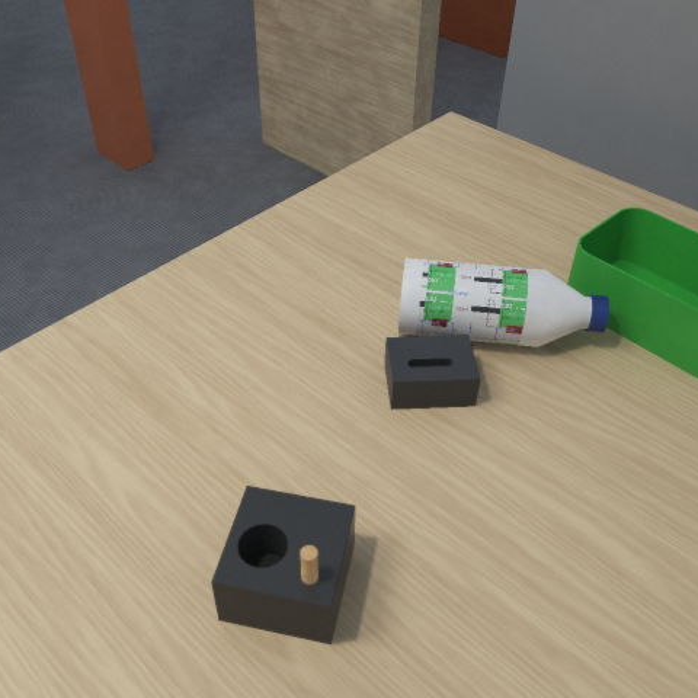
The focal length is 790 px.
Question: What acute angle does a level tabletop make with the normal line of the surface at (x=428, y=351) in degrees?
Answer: 89 deg

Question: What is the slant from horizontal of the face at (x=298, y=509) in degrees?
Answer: 0 deg

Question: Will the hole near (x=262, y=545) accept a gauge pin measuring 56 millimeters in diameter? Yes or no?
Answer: no

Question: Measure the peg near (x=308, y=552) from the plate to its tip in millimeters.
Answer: 25 millimeters

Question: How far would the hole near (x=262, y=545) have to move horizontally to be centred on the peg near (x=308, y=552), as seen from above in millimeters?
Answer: 35 millimeters

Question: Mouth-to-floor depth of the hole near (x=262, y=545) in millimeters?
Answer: 33 millimeters

